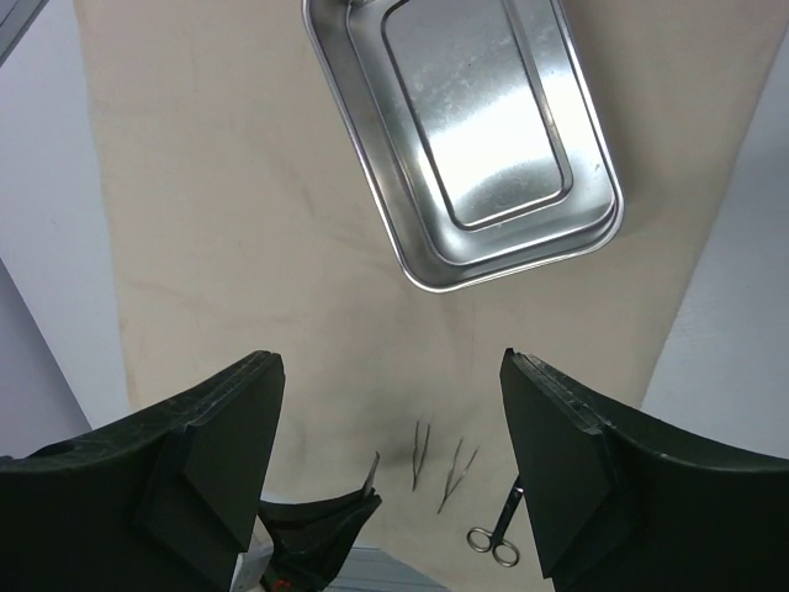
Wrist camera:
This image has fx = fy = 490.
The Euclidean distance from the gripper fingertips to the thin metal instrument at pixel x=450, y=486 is 14.2 inches.
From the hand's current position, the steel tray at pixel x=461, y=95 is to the right.
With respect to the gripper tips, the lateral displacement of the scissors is 4.0 inches right.
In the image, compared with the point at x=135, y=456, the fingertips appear higher.
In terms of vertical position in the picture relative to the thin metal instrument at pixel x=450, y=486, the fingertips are further up.
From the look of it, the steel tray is 13.7 inches from the camera.
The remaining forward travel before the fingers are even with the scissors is 1.4 inches.
